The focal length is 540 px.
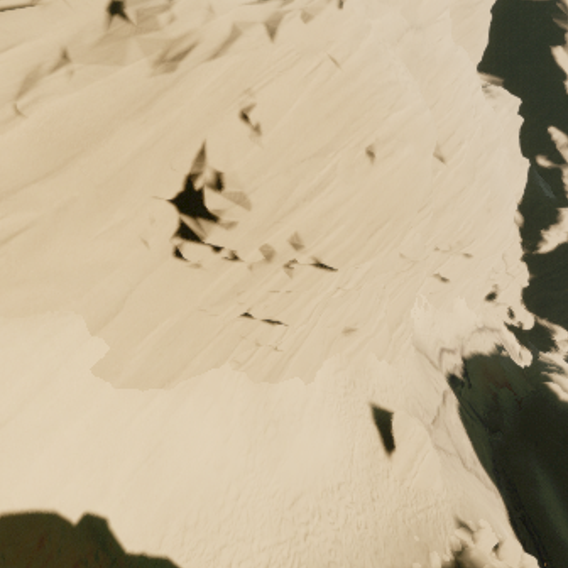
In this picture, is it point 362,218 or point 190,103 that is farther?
point 362,218

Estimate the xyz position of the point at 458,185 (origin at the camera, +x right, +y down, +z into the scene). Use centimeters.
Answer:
(1050, -596, 3085)

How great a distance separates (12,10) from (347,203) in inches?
380

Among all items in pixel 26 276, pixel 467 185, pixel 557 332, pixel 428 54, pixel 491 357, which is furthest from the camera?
pixel 557 332

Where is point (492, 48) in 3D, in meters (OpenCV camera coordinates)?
(23.08, -26.06, 54.43)

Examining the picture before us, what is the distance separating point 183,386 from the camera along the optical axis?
1663cm

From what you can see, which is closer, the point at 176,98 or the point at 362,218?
the point at 176,98

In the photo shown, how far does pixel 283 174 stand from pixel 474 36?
31.8m

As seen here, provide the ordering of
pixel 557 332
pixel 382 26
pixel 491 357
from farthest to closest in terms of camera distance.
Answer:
pixel 557 332 > pixel 491 357 > pixel 382 26

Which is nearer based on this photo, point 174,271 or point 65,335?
point 65,335

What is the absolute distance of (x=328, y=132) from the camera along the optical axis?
15.1 metres

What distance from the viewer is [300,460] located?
2140 centimetres

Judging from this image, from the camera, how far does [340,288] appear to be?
2039 cm

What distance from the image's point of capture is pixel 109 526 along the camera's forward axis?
14443mm

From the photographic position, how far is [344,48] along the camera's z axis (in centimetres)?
1476

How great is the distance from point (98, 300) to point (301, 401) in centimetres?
1093

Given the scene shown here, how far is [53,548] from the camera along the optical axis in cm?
1303

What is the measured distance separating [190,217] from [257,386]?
26.3 ft

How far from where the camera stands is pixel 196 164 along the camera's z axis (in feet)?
46.8

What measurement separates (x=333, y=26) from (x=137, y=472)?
13.1m

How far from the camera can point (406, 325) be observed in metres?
32.8

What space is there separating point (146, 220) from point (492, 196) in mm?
31483

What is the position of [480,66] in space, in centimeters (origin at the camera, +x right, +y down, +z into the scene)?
(2184, -2408, 5502)
